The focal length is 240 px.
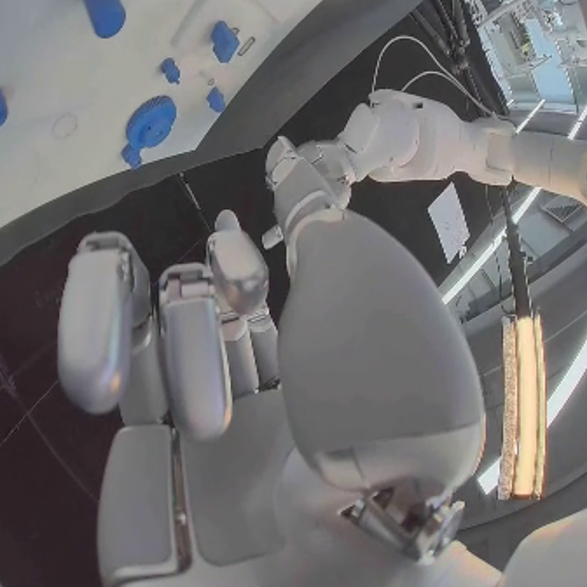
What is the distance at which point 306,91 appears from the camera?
57.4 cm

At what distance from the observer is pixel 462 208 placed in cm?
112.6

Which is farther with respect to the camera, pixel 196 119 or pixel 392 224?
pixel 392 224

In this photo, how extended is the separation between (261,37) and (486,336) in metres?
3.67

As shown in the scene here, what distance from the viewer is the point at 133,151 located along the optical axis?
22.3 cm

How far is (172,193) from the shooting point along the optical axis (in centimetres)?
94.6

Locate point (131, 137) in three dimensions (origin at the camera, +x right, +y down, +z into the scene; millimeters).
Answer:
(-179, -129, 199)

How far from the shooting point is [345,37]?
1.216 ft

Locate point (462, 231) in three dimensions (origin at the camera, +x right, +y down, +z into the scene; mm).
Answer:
(994, -261, 1158)

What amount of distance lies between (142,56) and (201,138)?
0.842 ft

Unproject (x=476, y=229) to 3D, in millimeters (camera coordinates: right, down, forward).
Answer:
(1115, -274, 1159)

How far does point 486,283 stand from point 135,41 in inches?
162.67

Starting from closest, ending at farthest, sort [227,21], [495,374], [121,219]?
1. [227,21]
2. [121,219]
3. [495,374]

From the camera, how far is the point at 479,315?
2826 mm

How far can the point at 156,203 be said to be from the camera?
0.88 metres

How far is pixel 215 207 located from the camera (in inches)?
41.59

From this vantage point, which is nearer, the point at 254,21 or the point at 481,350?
the point at 254,21

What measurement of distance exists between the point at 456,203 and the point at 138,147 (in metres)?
1.46

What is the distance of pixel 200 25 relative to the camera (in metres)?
0.14

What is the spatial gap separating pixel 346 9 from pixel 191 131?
1.024 feet

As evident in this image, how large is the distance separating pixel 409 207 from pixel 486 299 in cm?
305.3

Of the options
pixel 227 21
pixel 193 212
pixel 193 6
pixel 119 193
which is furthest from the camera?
pixel 193 212

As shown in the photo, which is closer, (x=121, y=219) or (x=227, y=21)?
(x=227, y=21)
